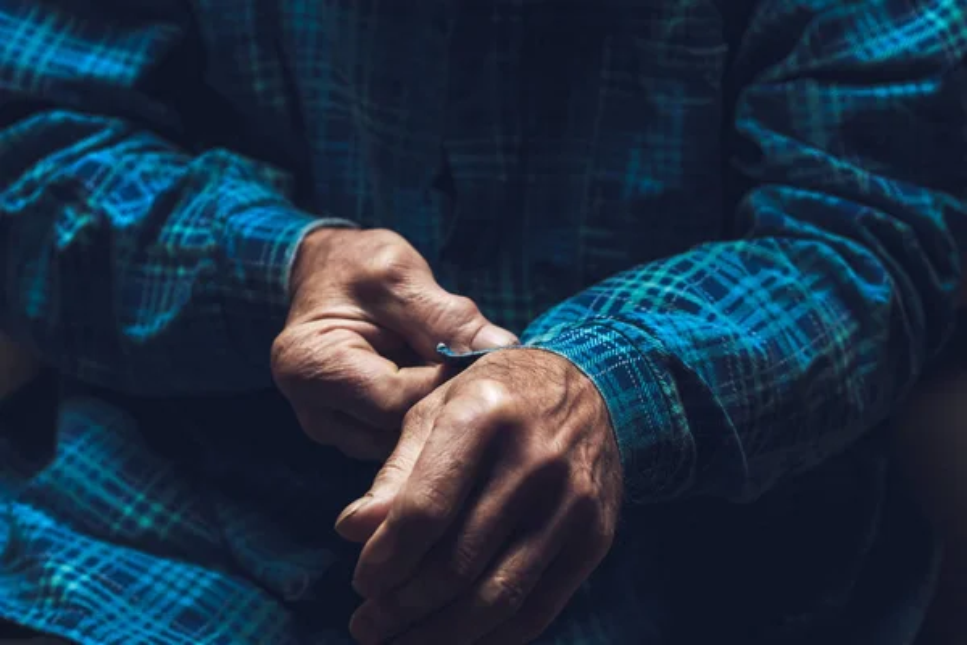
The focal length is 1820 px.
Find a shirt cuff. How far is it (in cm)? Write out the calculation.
Pixel: (627, 397)
Edges: (587, 321), (664, 495)
Size in the image = √((664 − 587)² + (495 − 321)²) = 190 px
Physical size ≈ 8.0 cm
Depth = focal length × physical size ÷ size in the image = 1820 × 8.0 ÷ 190 = 76.6 cm
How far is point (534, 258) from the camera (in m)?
0.920
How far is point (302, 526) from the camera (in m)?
0.895
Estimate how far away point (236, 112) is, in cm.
97.4
